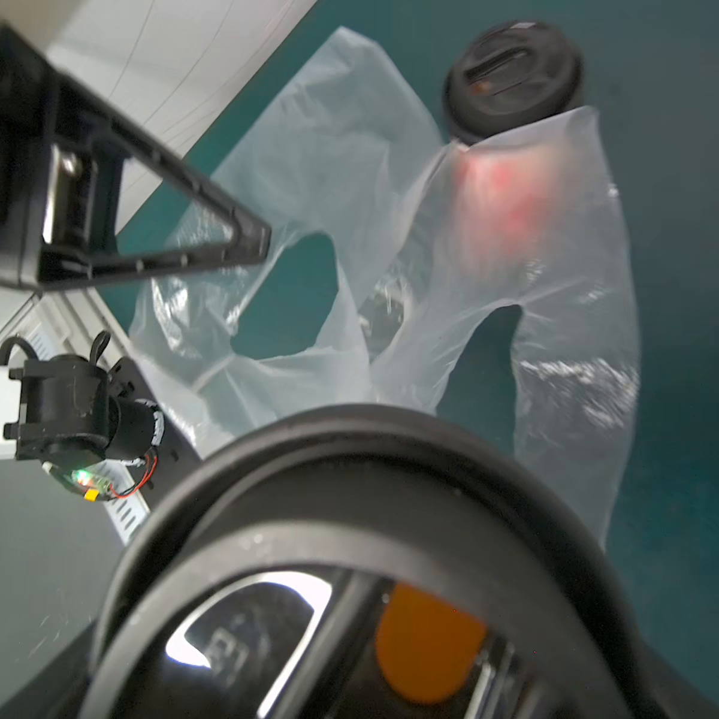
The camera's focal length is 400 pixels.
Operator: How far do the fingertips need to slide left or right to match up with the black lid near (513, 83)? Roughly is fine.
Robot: 10 cm to the right
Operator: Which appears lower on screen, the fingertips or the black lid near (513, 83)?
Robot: The fingertips
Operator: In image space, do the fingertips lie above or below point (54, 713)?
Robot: Above
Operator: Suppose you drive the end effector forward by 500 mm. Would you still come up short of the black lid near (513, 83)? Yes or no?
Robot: No
